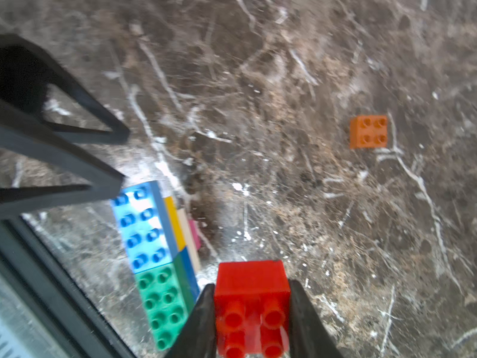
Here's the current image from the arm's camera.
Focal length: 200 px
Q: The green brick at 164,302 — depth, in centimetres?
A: The distance from the camera to the green brick at 164,302 is 16.1 centimetres.
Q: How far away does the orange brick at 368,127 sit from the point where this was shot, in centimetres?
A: The depth of the orange brick at 368,127 is 21.7 centimetres.
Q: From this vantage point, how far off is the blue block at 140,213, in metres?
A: The depth of the blue block at 140,213 is 0.159 metres.
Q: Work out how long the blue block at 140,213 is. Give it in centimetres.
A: At its longest, the blue block at 140,213 measures roughly 6.3 centimetres.
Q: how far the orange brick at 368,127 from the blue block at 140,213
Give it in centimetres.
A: Measured in 3D, the distance from the orange brick at 368,127 to the blue block at 140,213 is 23.3 centimetres.
